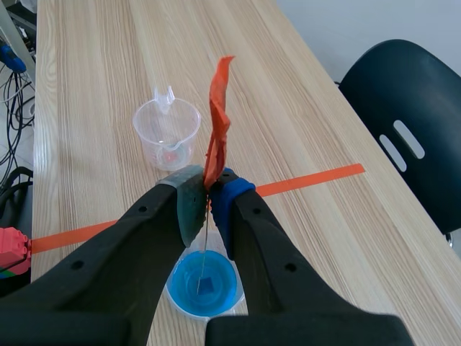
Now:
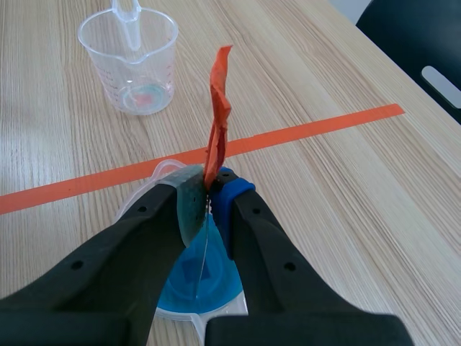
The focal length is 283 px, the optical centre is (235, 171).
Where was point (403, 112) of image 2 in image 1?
[364, 170]
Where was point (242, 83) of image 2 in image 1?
[244, 143]
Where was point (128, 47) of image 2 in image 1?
[163, 121]
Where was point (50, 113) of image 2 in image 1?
[105, 165]
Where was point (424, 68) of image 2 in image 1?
[395, 121]
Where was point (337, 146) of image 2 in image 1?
[309, 199]
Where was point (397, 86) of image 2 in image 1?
[363, 148]
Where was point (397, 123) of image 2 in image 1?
[357, 181]
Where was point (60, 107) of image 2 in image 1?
[112, 160]
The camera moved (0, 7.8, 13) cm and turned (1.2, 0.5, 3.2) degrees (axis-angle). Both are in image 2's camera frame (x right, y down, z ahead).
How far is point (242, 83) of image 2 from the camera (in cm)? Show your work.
Match in image 1: (244, 143)
Lens distortion: small
Corrected for the turn = (244, 143) rotated by (-1.2, -0.5, -3.2) degrees = (240, 149)
Parallax in y = 149 - 83 = 66 px
Pixels from centre = 149 - 171 = -22 px
Depth = (focal length · move down - pixels from centre · move ahead) / parallax = (283 · 7.8 - (-22) · 13) / 66 = (2207.4 - (-286)) / 66 = 2493.4 / 66 = 37.8 cm
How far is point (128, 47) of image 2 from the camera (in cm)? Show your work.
Match in image 1: (163, 121)
Lens distortion: small
Corrected for the turn = (163, 121) rotated by (-1.2, -0.5, -3.2) degrees = (158, 131)
Parallax in y = 131 - 47 = 84 px
Pixels from centre = 131 - 171 = -40 px
Depth = (focal length · move down - pixels from centre · move ahead) / parallax = (283 · 7.8 - (-40) · 13) / 84 = (2207.4 - (-520)) / 84 = 2727.4 / 84 = 32.5 cm
